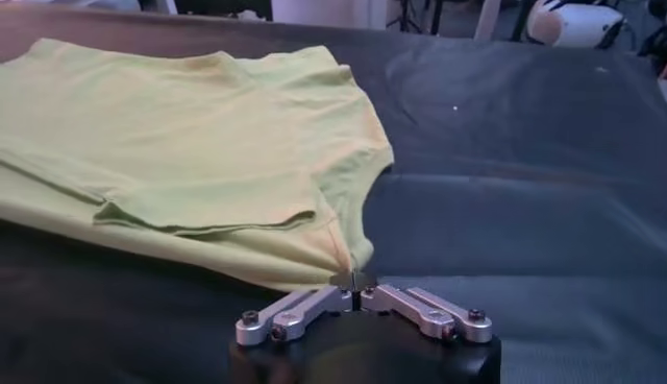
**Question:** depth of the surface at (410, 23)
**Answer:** About 254.4 cm from the camera.

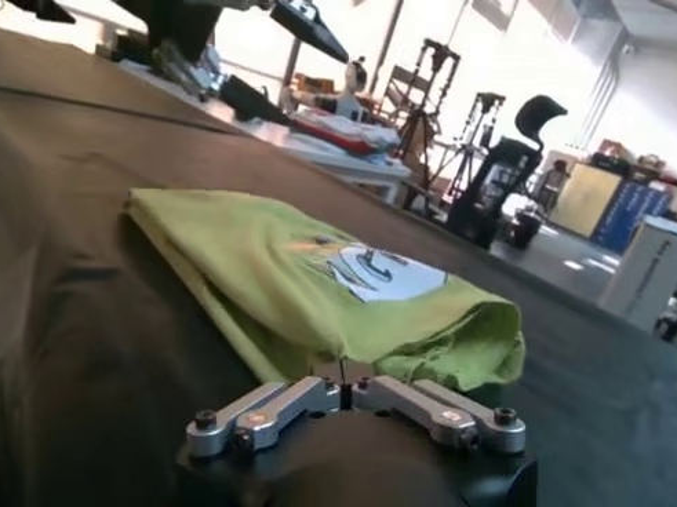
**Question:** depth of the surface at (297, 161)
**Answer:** About 88.4 cm from the camera.

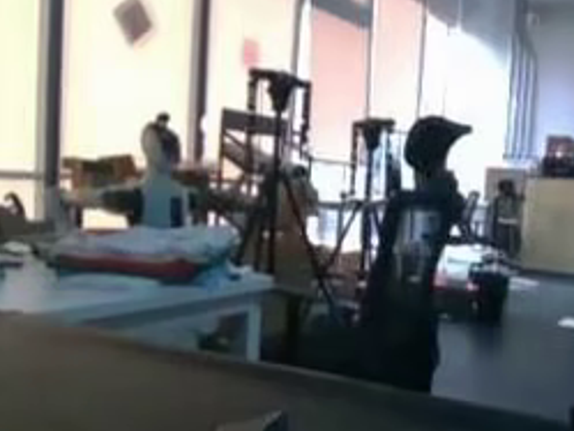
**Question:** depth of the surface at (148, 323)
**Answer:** About 126.1 cm from the camera.

